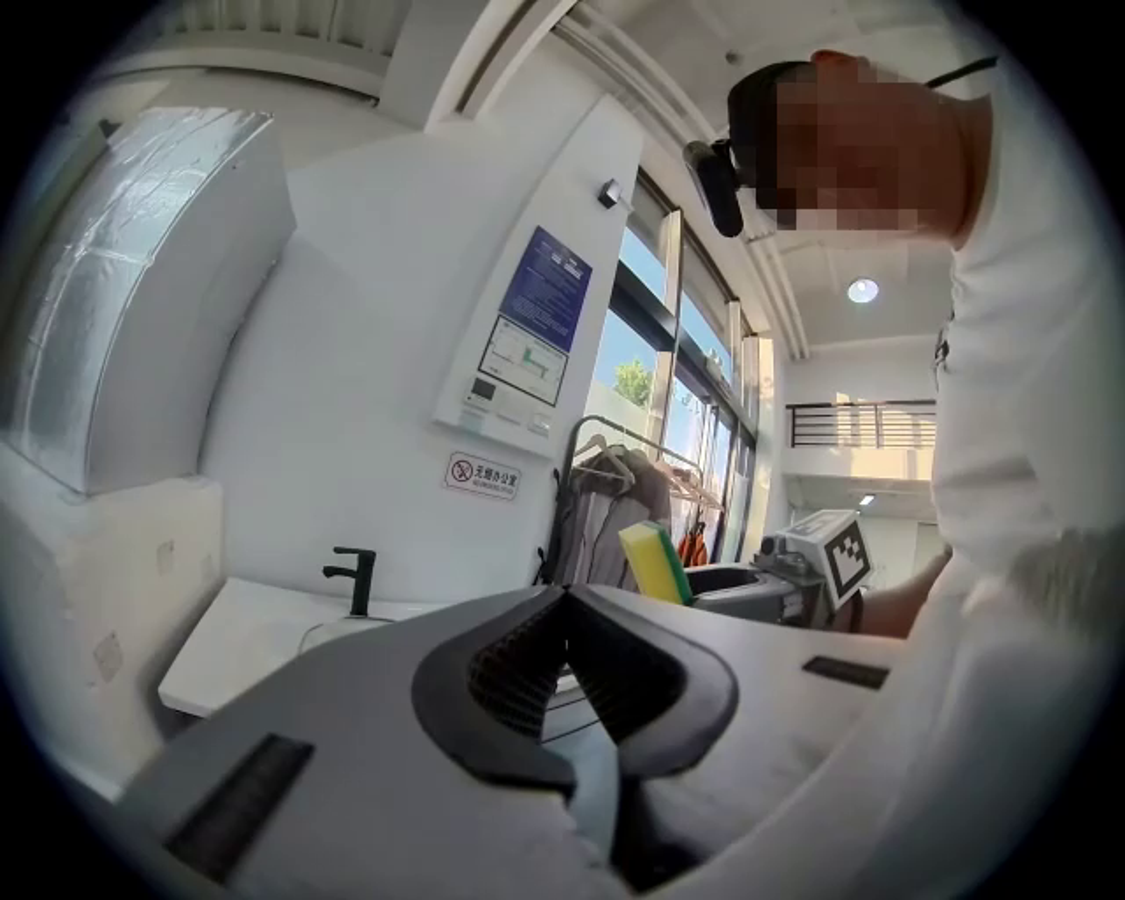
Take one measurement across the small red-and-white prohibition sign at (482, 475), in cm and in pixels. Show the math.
True size: about 24.5 cm
Endpoints: (447, 468), (520, 484)
Size in pixels = sqrt((520 - 447)^2 + (484 - 468)^2) = 75 px
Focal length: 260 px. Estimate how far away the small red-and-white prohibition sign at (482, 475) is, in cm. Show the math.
Depth = focal length * true size / size in pixels = 260 * 24.5 / 75 = 84.9 cm
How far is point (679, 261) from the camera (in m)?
2.044
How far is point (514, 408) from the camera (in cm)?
83.7
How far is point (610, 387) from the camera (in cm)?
166.8
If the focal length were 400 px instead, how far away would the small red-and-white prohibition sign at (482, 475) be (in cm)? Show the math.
Depth = focal length * true size / size in pixels = 400 * 24.5 / 75 = 130.7 cm
